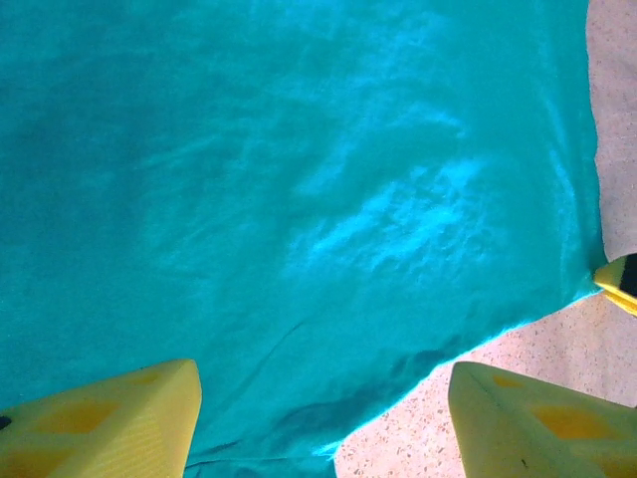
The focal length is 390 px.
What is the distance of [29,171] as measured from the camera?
5.29 inches

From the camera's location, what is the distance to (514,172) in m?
0.31

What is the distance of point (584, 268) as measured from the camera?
0.39m

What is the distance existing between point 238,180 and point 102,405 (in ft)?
0.40

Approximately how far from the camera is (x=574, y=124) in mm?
376

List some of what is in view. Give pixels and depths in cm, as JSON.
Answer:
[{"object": "teal cloth", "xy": [300, 199], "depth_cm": 19.6}]

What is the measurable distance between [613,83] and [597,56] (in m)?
0.05

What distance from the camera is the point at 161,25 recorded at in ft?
0.52

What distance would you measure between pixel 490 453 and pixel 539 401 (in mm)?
14

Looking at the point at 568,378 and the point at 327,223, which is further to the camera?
the point at 568,378

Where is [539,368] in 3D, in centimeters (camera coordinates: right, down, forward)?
(20.1, 11.9, 34.9)

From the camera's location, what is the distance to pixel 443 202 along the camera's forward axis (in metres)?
0.26

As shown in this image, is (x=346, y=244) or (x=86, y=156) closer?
(x=86, y=156)

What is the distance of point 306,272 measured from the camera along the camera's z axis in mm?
199

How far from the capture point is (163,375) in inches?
3.14

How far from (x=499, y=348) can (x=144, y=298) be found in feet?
0.89

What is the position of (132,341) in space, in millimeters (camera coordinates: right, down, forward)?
(-73, 40, 152)

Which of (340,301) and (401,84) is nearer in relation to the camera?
(340,301)
